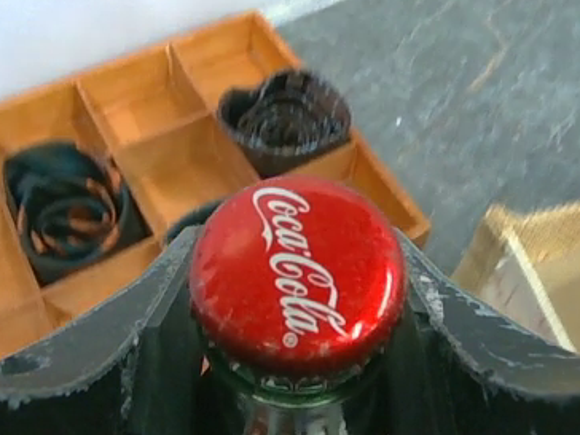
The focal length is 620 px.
How far away from the viewer does the point at 185,163 sit? I need it in millimeters. Answer: 514 mm.
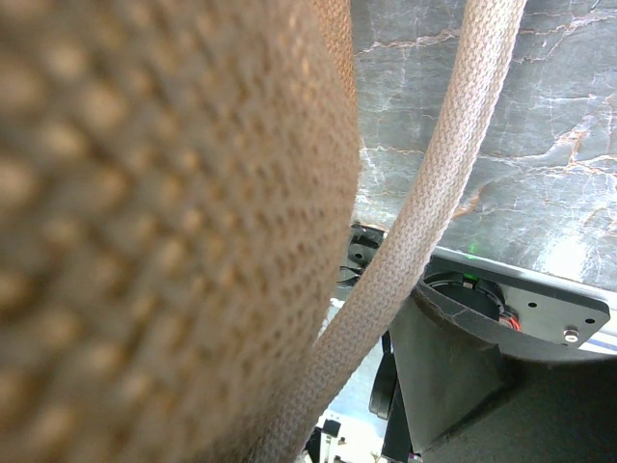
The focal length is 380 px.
How far away from the viewer does the point at 602,236 sit? I need it in millimeters. Answer: 240 mm.
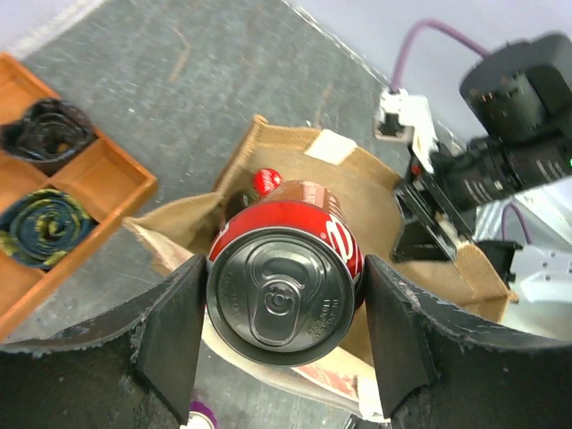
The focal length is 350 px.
How far away from the viewer does the point at 133,375 sit? I need it in millimeters. Answer: 75 mm.
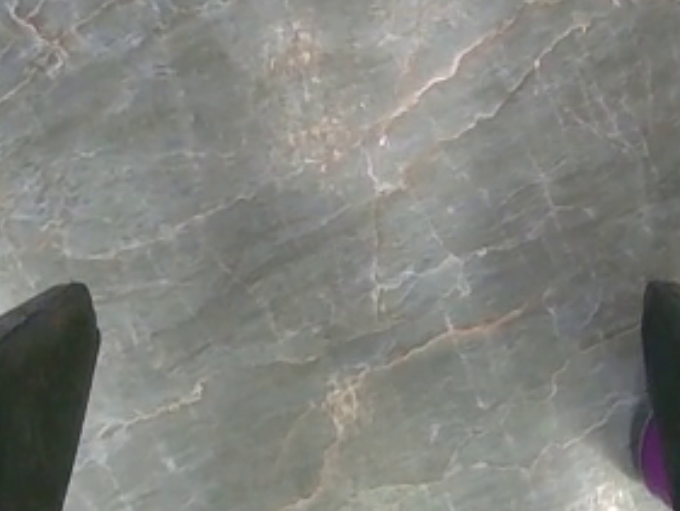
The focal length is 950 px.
How far away from the viewer does the point at 666,73 sit? I need it in millimeters. Answer: 347 mm.
